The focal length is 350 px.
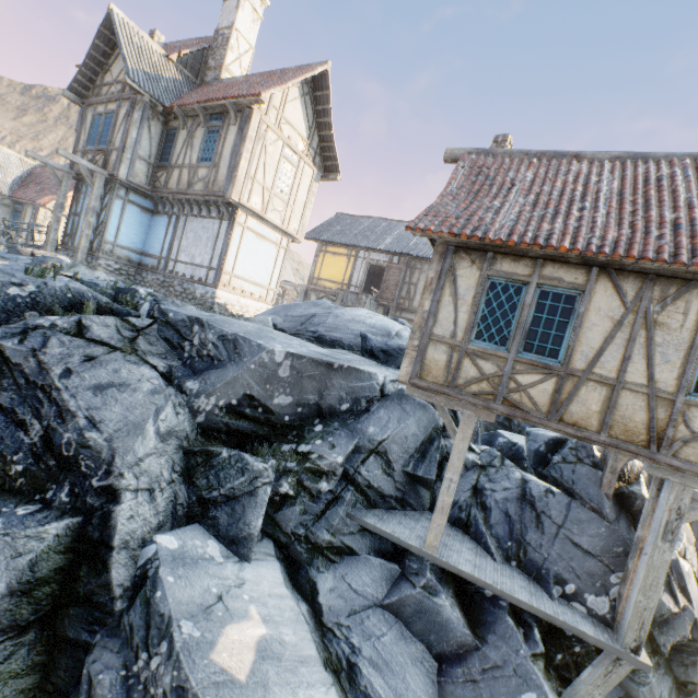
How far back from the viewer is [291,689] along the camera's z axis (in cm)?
539

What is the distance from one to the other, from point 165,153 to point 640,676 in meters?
20.8

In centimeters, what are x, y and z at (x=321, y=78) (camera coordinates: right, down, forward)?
(-103, -1014, 1311)

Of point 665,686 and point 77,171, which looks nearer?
point 665,686

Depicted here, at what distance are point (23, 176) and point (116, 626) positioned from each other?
3012 centimetres

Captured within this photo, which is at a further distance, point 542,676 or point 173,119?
point 173,119

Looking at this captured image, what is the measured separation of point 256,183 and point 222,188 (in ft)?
4.11

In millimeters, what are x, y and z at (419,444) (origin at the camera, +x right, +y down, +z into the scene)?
(1701, 2300, 8404)

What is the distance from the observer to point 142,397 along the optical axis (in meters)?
6.23

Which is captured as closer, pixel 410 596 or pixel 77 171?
pixel 410 596

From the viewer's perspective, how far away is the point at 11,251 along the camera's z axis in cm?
926

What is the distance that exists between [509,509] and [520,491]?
0.51 m

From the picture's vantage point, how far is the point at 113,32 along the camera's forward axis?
44.1 ft

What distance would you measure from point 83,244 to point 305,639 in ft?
47.2

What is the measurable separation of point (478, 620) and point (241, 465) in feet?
17.6

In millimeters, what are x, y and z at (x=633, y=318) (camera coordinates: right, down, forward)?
(4682, -493, 5742)

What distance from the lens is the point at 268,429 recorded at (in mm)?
7642

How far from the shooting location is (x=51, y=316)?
6364mm

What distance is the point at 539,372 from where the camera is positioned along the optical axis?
620cm

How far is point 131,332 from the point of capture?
6800 mm

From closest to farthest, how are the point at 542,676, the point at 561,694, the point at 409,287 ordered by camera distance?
the point at 542,676
the point at 561,694
the point at 409,287

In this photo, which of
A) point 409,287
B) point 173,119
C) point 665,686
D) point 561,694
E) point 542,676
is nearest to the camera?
point 542,676

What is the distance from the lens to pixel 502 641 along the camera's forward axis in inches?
243
